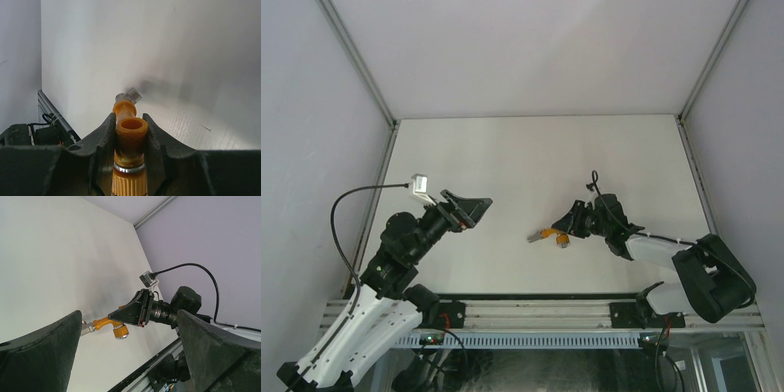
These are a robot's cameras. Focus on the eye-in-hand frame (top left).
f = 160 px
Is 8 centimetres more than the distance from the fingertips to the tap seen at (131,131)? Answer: yes
